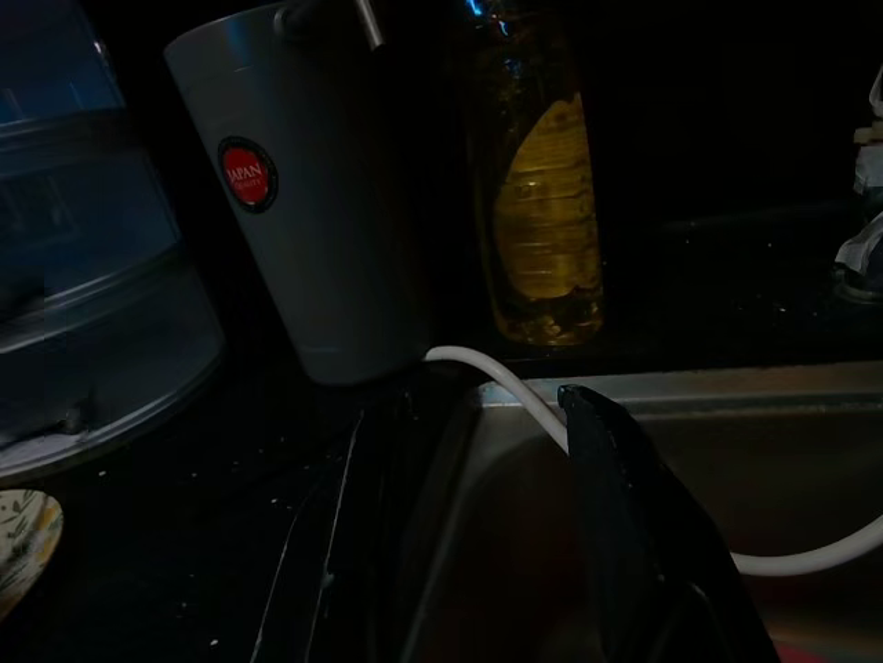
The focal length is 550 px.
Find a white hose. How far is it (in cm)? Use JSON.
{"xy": [865, 539], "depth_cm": 30.5}
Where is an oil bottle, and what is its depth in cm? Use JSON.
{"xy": [513, 58], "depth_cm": 31.9}
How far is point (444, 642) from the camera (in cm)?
26.6
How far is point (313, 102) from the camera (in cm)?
31.7
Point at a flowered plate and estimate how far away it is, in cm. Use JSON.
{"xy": [32, 518], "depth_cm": 32.3}
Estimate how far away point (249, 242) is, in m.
0.372
